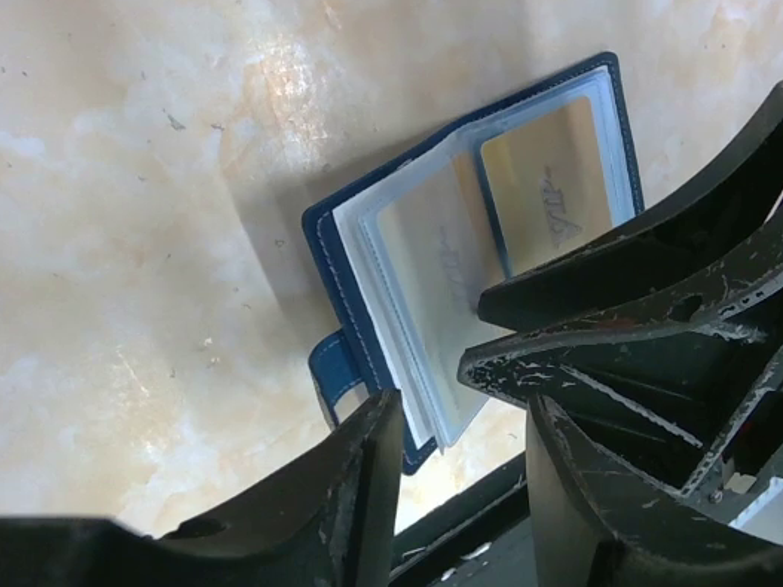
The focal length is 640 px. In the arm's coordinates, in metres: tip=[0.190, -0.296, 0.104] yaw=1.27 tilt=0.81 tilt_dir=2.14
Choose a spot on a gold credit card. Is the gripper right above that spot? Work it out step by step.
Gold credit card: at (543, 161)
Where the gripper would land: (337, 337)
Offset right in the image: about 0.088 m
Offset up in the image: about 0.054 m
Image right, in the arm's axes = (cos(yaw), sin(yaw)) = (cos(1.27), sin(1.27)) = (0.296, 0.955)
Image up, in the arm's axes = (-sin(yaw), cos(yaw)) = (-0.955, 0.296)
Move = offset right * image right + offset up * image up = 0.088 * (0.296, 0.955) + 0.054 * (-0.955, 0.296) = (-0.026, 0.100) m
Goal = tip + move = (0.190, -0.296) + (-0.026, 0.100) = (0.164, -0.196) m
Length of the move = sqrt((-0.026)^2 + 0.100^2) = 0.103 m
Lined up (within 0.02 m)? 0.103 >= 0.02, so no
